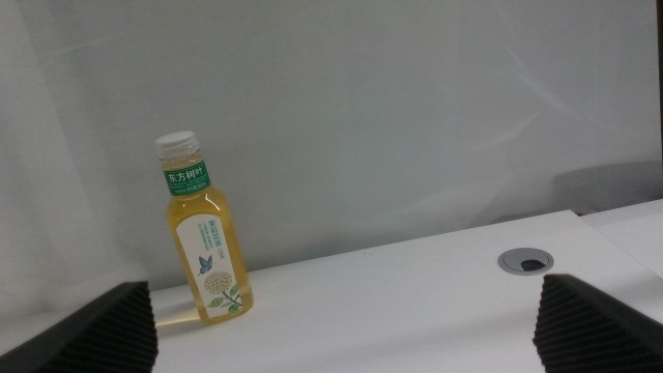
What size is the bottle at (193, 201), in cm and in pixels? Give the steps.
True size ≈ 21.2 cm
Endpoints: (173, 134), (229, 318)
Size in pixels = √((229 - 173)² + (318 - 134)²) = 192 px
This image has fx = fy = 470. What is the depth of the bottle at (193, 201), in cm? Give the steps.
Distance from the camera = focal length × true size / size in pixels = 470 × 21.2 / 192 = 51.9 cm
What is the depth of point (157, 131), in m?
0.571
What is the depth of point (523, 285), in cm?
49.1
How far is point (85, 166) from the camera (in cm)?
57.7
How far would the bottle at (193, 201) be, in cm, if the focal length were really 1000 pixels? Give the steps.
Distance from the camera = focal length × true size / size in pixels = 1000 × 21.2 / 192 = 110.4 cm
